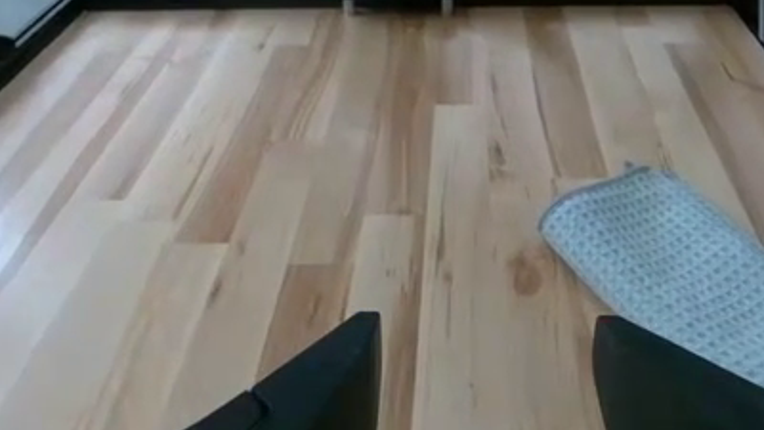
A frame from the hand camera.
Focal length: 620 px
**Question:** How far are the tips of the gripper jaws from the towel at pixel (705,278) (millimetres)? Just the number.
**Answer:** 302

